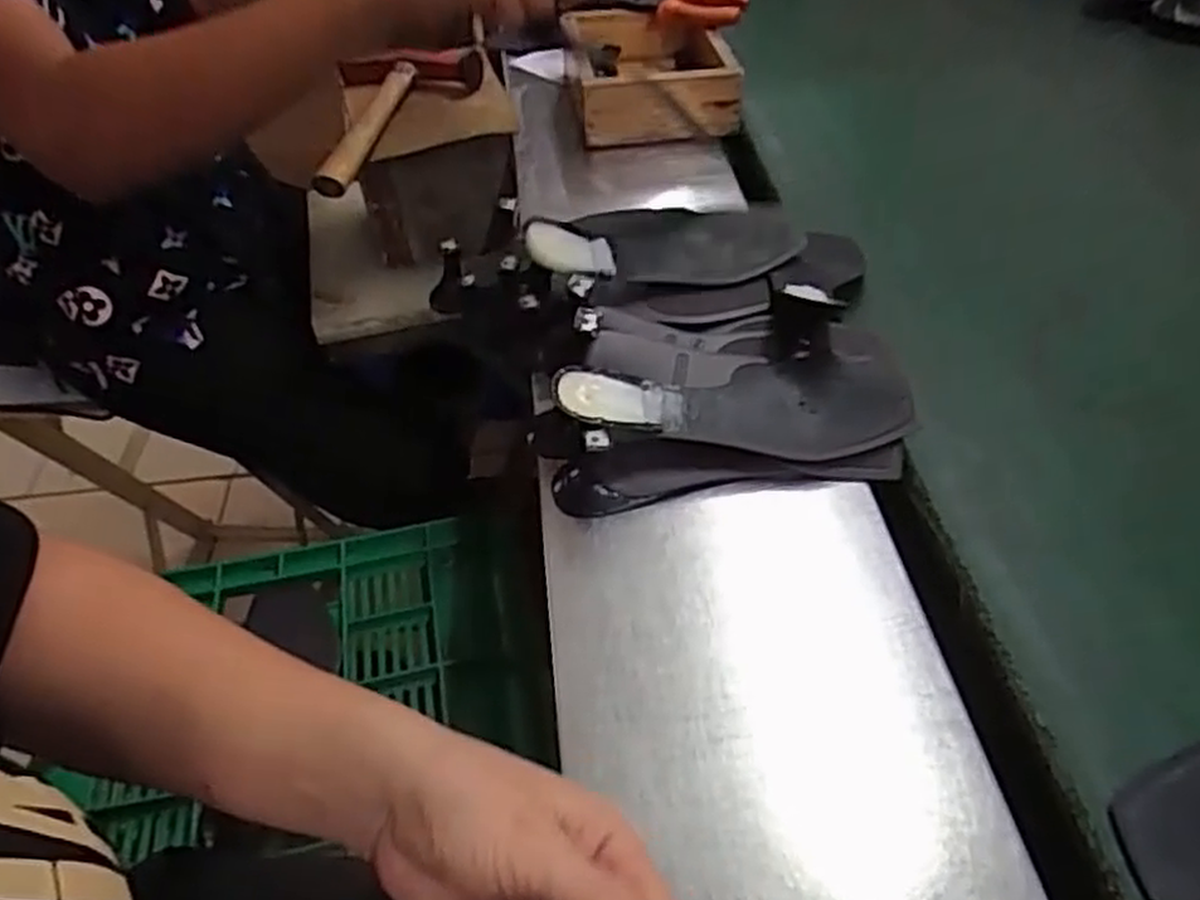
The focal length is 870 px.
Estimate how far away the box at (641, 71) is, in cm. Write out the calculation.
Edges: (569, 79), (742, 79)
Real span ≈ 17.3 cm
Span in pixels = 742 - 569 = 173 px
Distance = focal length × real span / span in pixels = 870 × 17.3 / 173 = 87.0 cm
